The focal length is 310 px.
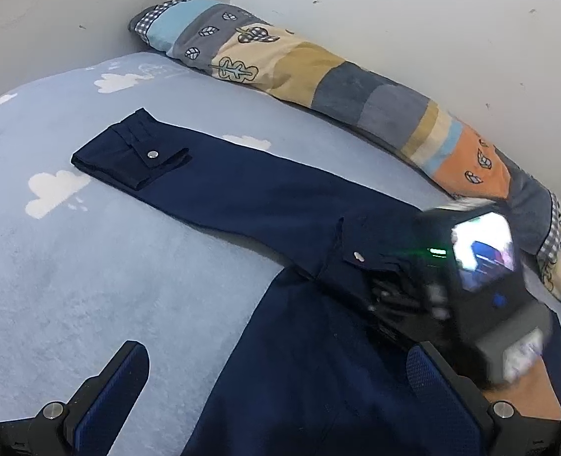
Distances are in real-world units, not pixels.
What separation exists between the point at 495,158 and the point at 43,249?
33.98 inches

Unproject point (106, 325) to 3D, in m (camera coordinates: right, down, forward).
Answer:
(-0.144, 0.078, 0.215)

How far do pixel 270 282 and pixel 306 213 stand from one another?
0.115m

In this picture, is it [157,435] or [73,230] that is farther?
[73,230]

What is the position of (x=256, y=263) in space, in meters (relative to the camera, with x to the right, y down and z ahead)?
(-0.024, 0.036, 0.311)

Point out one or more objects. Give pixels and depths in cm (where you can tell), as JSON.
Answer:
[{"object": "light blue cloud-print bed sheet", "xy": [8, 270]}, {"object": "navy jacket", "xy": [321, 419], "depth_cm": 20.7}, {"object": "snap cuff", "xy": [132, 156], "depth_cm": 36.1}, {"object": "long patchwork bolster", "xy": [331, 71], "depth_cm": 63.0}]

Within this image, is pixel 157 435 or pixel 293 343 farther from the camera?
pixel 293 343

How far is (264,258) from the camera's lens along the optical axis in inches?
12.56

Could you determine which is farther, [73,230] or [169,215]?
[169,215]

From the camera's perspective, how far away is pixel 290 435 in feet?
0.618

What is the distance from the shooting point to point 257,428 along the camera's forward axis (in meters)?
0.183

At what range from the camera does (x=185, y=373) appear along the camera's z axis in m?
0.209

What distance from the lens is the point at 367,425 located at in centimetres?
21.5

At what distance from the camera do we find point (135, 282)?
25.3cm

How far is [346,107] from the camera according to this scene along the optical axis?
0.623 metres

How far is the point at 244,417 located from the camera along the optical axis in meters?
0.186

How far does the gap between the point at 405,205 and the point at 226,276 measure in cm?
34.4

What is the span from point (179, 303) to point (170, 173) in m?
0.188
